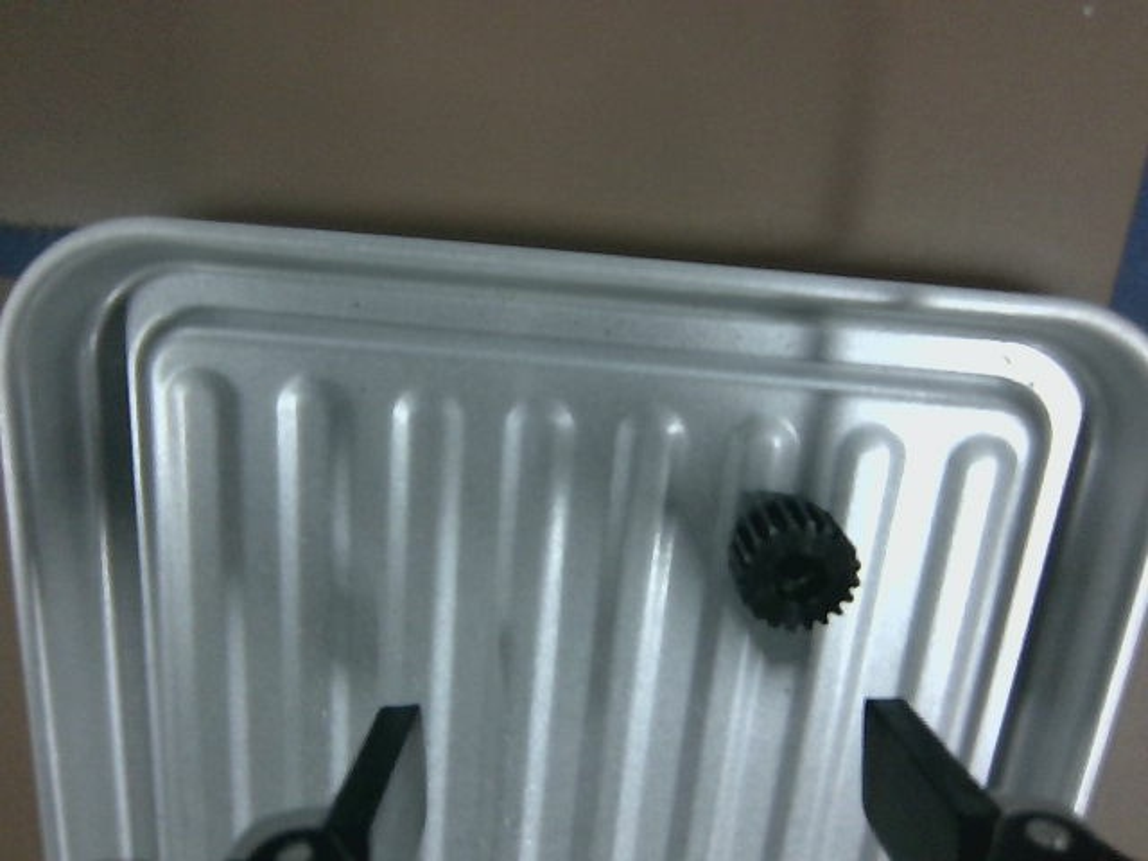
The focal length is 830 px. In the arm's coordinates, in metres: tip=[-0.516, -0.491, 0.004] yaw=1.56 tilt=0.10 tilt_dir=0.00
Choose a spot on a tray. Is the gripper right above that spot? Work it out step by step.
Tray: pixel (539, 250)
Where the gripper would land: (636, 710)
Error right in the image ≈ -0.017 m
Error up in the image ≈ 0.090 m
Image right, in the arm's axes = (cos(yaw), sin(yaw)) = (cos(1.56), sin(1.56)) = (0.011, 1.000)
Image up, in the arm's axes = (-sin(yaw), cos(yaw)) = (-1.000, 0.011)
Move = error right * image right + error up * image up = -0.017 * (0.011, 1.000) + 0.090 * (-1.000, 0.011) = (-0.090, -0.016) m
Goal = tip + move = (-0.516, -0.491) + (-0.090, -0.016) = (-0.606, -0.507) m
Distance to move = sqrt((-0.090)^2 + (-0.016)^2) = 0.091 m
Lined up (within 0.02 m)? 0.091 >= 0.02, so no
